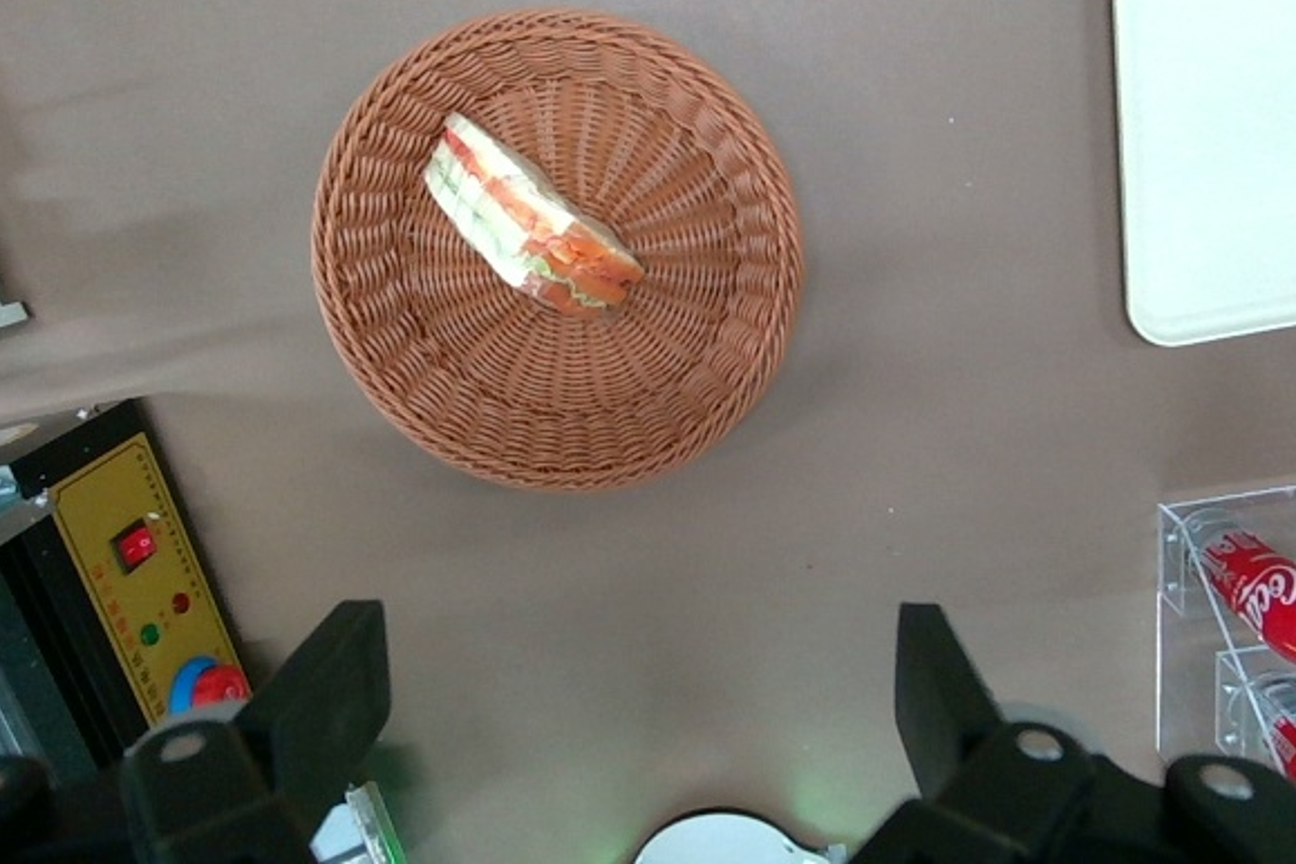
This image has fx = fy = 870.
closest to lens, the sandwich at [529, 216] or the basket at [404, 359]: The sandwich
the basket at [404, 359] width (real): 29.0 cm
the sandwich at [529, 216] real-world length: 14.8 cm
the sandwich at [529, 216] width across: 5.2 cm
